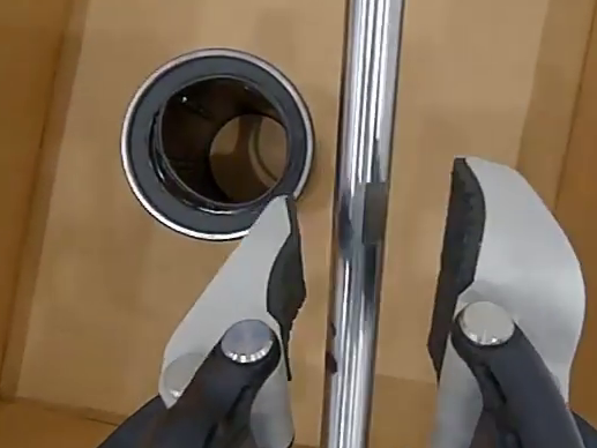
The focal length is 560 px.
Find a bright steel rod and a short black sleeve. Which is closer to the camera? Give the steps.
Bright steel rod: at (365, 225), depth ~ 13.0 cm
Short black sleeve: at (217, 158), depth ~ 21.1 cm
Compare the depths: 13.0 < 21.1
Closer to the camera: bright steel rod
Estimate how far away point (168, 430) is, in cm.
7.5
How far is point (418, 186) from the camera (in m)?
0.219
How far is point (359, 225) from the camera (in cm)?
13.0
